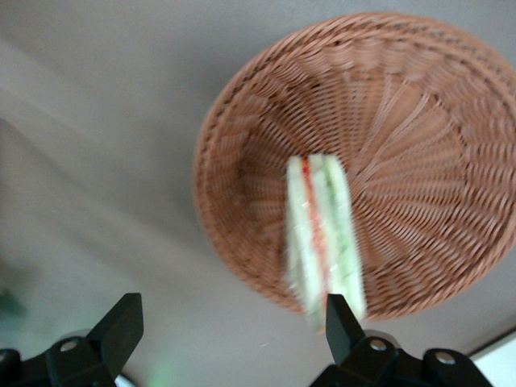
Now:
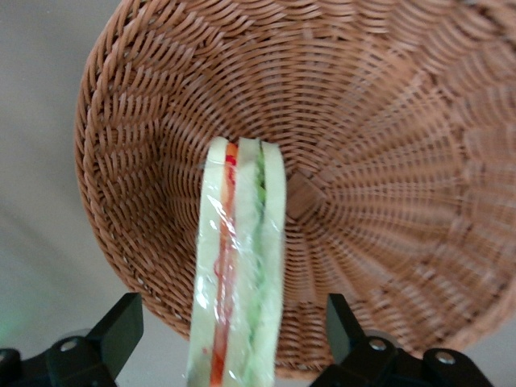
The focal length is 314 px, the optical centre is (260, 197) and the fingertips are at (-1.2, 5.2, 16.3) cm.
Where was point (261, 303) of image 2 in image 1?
[346, 261]
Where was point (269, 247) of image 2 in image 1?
[344, 226]
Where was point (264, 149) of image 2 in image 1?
[326, 160]
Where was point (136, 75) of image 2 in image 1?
[233, 122]
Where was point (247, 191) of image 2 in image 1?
[322, 190]
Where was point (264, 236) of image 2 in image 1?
[339, 218]
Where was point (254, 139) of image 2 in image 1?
[318, 155]
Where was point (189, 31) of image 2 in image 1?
[266, 89]
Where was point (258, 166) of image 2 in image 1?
[325, 172]
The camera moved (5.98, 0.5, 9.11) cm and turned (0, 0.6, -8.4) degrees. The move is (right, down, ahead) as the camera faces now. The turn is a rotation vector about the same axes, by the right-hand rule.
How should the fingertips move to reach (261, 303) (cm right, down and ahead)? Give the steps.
In image 1: (346, 261)
Lens distortion: small
Without the rotation = (346, 261) rotated by (0, -0.6, 8.4) degrees = (332, 272)
Parallax in x = 332 - 261 = 71 px
Pixels from centre = 332 - 260 = 72 px
Depth = (focal length * move right - pixels from centre * move ahead) / parallax = (314 * 5.98 - 72 * 9.11) / 71 = (1877.72 - 655.92) / 71 = 1221.8 / 71 = 17.2 cm
Right of the camera = (x - centre x) * depth / focal length = (261 - 260) * 17.2 / 314 = 0.1 cm
Down from the camera = (y - centre y) * depth / focal length = (303 - 197) * 17.2 / 314 = 5.8 cm
Offset = (right, down, depth) - fingertips = (0.1, 5.8, 17.2) - (-1.2, 5.2, 16.3) = (1.3, 0.6, 0.9) cm
Between the fingers? maybe
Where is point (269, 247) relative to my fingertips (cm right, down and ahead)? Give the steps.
In image 1: (344, 226)
Lens distortion: small
Without the rotation = (344, 226) rotated by (0, -0.6, 8.4) degrees = (335, 238)
Parallax in x = 335 - 269 = 66 px
Pixels from centre = 335 - 260 = 75 px
Depth = (focal length * move right - pixels from centre * move ahead) / parallax = (314 * 5.98 - 75 * 9.11) / 66 = (1877.72 - 683.25) / 66 = 1194.47 / 66 = 18.1 cm
Right of the camera = (x - centre x) * depth / focal length = (269 - 260) * 18.1 / 314 = 0.5 cm
Down from the camera = (y - centre y) * depth / focal length = (247 - 197) * 18.1 / 314 = 2.9 cm
Offset = (right, down, depth) - fingertips = (0.5, 2.9, 18.1) - (-1.2, 5.2, 16.3) = (1.7, -2.3, 1.8) cm
Between the fingers? no
